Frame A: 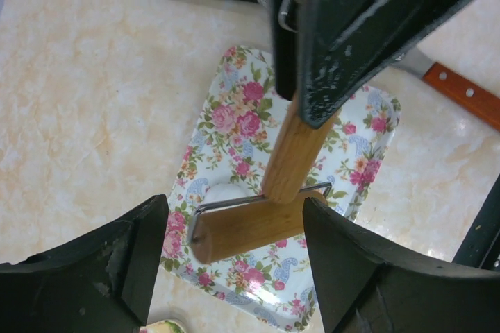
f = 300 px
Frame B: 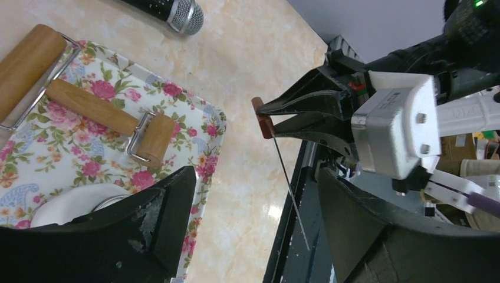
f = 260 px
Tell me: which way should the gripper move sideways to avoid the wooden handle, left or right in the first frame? left
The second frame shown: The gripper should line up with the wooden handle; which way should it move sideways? left
